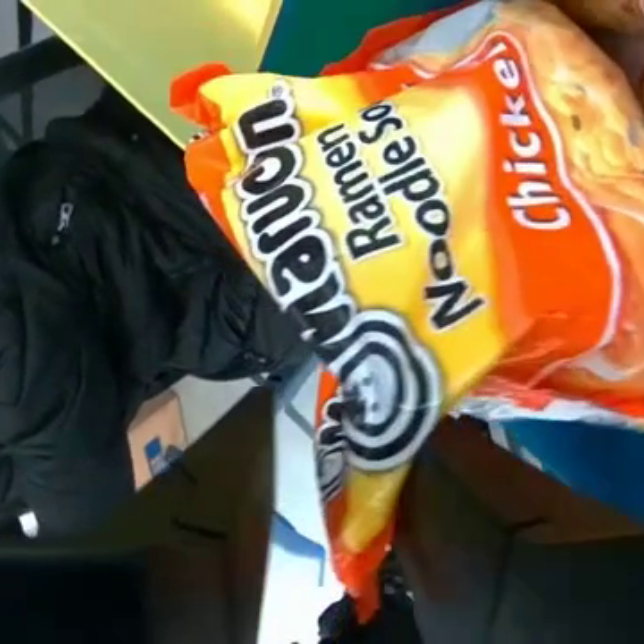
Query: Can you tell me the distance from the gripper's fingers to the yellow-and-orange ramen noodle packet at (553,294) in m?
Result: 0.045 metres
